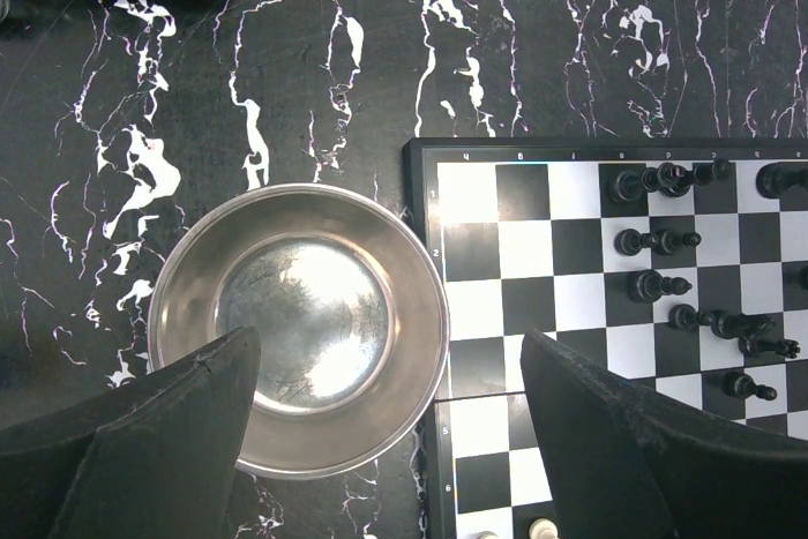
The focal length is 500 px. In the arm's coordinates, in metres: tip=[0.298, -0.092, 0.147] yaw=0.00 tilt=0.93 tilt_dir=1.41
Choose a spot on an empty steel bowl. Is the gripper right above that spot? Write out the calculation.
Empty steel bowl: at (298, 312)
Where the gripper would land: (343, 322)
Gap right in the image: about -0.024 m
Gap up in the image: about 0.005 m
Image right, in the arm's axes = (cos(yaw), sin(yaw)) = (cos(0.00), sin(0.00)) = (1.000, 0.000)
Image up, in the arm's axes = (-sin(yaw), cos(yaw)) = (0.000, 1.000)
Move = gap right * image right + gap up * image up = -0.024 * (1.000, 0.000) + 0.005 * (0.000, 1.000) = (-0.024, 0.005) m
New position = tip + move = (0.298, -0.092) + (-0.024, 0.005) = (0.274, -0.087) m
Distance to move = sqrt((-0.024)^2 + 0.005^2) = 0.025 m
Lined up (within 0.02 m)? 0.025 >= 0.02, so no
